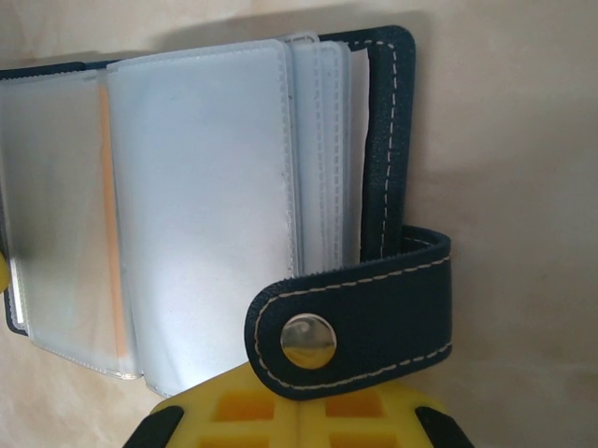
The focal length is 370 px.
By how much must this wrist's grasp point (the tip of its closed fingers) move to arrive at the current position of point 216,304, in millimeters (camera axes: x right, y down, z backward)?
(-23, -15, -4)

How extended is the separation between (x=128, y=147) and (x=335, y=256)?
66 millimetres

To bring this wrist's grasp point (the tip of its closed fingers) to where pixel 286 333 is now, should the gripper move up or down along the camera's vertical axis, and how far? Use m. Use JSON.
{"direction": "up", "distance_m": 0.017}

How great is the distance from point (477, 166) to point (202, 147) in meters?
0.064

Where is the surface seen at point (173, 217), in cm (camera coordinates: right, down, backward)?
(-3.4, -0.3, -9.9)

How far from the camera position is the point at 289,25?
89 mm

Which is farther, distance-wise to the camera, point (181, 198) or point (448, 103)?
point (181, 198)

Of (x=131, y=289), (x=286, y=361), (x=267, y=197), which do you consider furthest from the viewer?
(x=131, y=289)

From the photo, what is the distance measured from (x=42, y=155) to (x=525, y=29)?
140 millimetres

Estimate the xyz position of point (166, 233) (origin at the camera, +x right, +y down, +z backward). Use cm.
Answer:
(-3.7, 0.2, -10.1)

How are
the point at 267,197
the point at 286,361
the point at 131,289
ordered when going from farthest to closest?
the point at 131,289, the point at 267,197, the point at 286,361

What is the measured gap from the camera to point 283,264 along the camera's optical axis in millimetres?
87

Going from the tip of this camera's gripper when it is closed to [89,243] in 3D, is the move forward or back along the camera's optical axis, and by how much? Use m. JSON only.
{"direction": "forward", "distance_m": 0.026}

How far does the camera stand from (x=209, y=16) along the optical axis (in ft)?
0.323

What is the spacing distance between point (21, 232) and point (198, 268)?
8.4 centimetres

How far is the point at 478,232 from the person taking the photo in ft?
0.252

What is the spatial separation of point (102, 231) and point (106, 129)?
0.105ft

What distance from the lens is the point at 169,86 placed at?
9.2cm

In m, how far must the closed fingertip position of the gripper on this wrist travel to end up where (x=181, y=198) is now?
0.054

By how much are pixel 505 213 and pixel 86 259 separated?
122 mm

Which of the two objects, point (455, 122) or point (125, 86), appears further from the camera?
point (125, 86)

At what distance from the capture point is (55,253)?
0.418 feet

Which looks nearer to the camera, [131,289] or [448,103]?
[448,103]

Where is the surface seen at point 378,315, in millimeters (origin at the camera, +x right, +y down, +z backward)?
(14, 16, -66)

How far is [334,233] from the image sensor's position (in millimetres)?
82

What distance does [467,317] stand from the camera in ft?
0.264

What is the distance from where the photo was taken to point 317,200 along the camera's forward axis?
0.267ft
